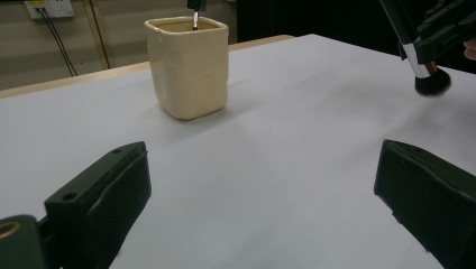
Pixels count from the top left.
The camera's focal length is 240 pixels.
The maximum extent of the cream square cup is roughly 13.6 cm.
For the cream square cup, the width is 9.5 cm.
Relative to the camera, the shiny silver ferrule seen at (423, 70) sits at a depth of 26.3 cm.
